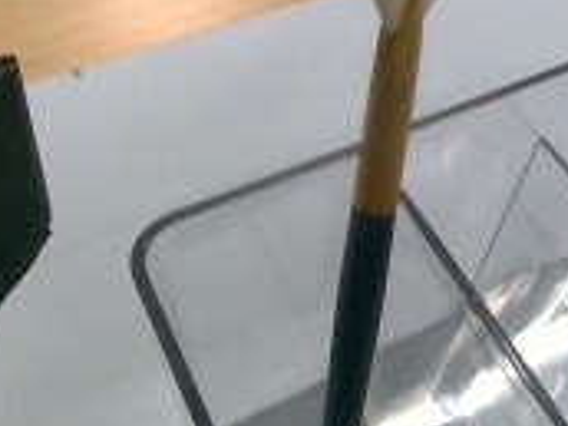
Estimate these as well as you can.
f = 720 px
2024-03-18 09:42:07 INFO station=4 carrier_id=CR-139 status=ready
The surface at (x=156, y=160) or the spot @ (x=368, y=252), which one's closer? the spot @ (x=368, y=252)
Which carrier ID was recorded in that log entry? The log entry recorded the carrier ID CR-139.
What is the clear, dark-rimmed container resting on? It appears to be resting on a pale, whitish surface.
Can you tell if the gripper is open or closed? Not clear from this view
Could you tell me how far apart the spot @ (x=368, y=252) and the surface at (x=11, y=252) really are? A rough figure will do. Write numbers in words. fifty-five millimetres
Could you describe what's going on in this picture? This is a slightly blurry close-up of a clear container with dark edging on a pale surface. A slim stick, part tan and part dark green, rises in front of it, and a dark object pokes in from the left. A strip of light wood-coloured surface shows at the top left, and something shiny reflects light at the lower right.
